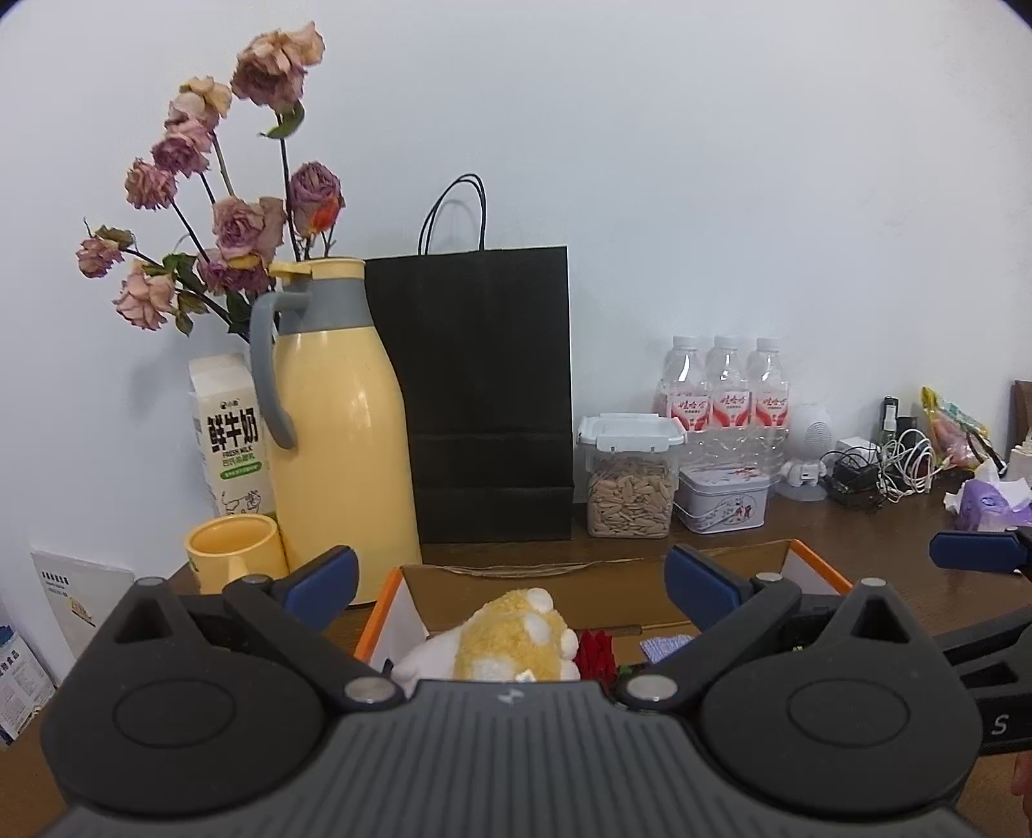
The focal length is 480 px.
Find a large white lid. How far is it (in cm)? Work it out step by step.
Location: (611, 432)
Edges: (578, 432), (683, 432)
Apparent span = 683 − 578 = 105 px
Actual span ≈ 11.9 cm
Distance = focal length × actual span ÷ apparent span = 480 × 11.9 ÷ 105 = 54.4 cm
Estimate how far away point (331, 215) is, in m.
0.370
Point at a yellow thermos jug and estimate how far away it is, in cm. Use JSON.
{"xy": [331, 405], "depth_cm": 38.0}
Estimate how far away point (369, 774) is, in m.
0.043
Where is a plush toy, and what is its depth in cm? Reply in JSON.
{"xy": [517, 638], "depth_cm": 21.5}
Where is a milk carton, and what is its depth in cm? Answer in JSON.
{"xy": [227, 423], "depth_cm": 45.8}
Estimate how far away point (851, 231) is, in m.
0.579
